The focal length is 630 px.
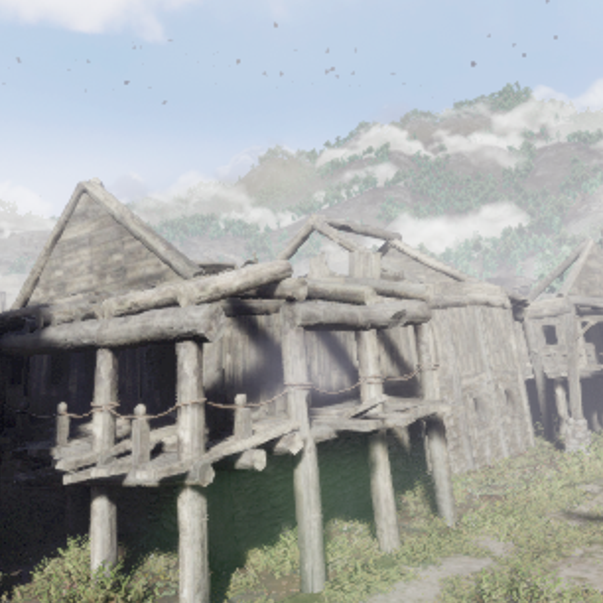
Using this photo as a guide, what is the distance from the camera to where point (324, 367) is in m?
15.3

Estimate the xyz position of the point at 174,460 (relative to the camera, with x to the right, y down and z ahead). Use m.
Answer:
(-2.00, 2.47, 10.07)

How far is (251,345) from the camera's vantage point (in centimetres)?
1375

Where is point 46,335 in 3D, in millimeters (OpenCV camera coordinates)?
(-5174, 674, 12809)

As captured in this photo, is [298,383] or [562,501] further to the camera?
[562,501]

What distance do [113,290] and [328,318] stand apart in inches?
243

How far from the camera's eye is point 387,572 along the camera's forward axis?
1083 centimetres

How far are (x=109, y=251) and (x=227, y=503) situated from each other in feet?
22.9

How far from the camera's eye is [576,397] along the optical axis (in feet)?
71.7

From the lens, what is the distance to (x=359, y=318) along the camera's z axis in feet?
42.4

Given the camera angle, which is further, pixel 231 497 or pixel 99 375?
pixel 231 497

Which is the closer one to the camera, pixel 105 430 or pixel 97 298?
pixel 105 430

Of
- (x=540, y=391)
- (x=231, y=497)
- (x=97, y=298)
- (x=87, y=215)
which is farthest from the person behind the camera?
(x=540, y=391)

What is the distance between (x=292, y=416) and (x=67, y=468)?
3.82 m

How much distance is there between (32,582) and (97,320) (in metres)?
4.77

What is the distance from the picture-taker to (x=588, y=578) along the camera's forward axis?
35.6 feet

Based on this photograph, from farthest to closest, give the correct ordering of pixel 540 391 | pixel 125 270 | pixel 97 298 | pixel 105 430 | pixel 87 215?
pixel 540 391, pixel 87 215, pixel 125 270, pixel 97 298, pixel 105 430

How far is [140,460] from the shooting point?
10307 millimetres

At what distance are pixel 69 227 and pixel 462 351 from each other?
495 inches

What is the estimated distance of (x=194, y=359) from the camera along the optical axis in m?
9.93

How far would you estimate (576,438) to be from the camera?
21682mm

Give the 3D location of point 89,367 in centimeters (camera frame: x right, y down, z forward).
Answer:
(-519, 158, 1553)

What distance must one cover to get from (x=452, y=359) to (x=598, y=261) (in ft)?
55.2
